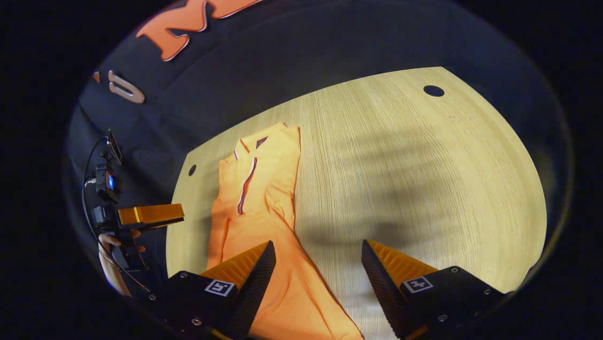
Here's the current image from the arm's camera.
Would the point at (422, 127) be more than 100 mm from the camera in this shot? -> Yes
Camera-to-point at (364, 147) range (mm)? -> 290 mm or so.
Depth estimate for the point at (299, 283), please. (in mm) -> Depth: 212 mm.
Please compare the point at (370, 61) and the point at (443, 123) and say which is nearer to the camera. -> Pretty sure it's the point at (443, 123).
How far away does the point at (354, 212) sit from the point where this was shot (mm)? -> Maybe 237 mm.
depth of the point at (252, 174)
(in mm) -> Approximately 378 mm.
